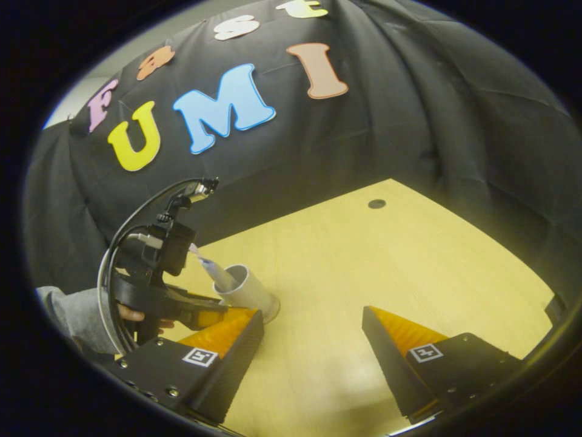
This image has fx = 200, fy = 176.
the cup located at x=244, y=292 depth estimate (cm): 29
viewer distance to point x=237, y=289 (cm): 29
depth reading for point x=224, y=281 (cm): 29
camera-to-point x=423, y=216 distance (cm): 41
